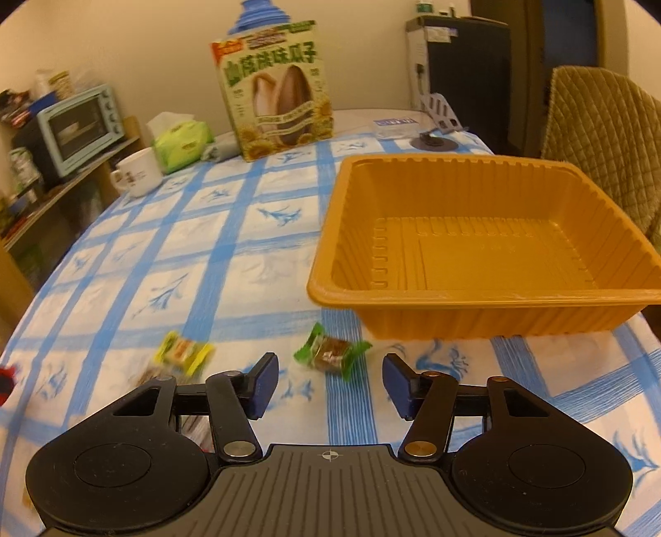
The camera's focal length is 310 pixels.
Is pixel (507, 362) at a shallower depth than pixel (429, 233)?
Answer:
yes
Is pixel (131, 406) at a shallower depth than pixel (408, 424)?
Answer:
yes
Is pixel (381, 287) at a shallower depth than pixel (524, 124)?
Answer:
yes
Pixel (324, 100): more than 0.9 m from the lens or not?
Answer:
no
What's the as-the-crow-flies distance from pixel (507, 362) to pixel (408, 424) in meters?
Answer:
about 0.081 m
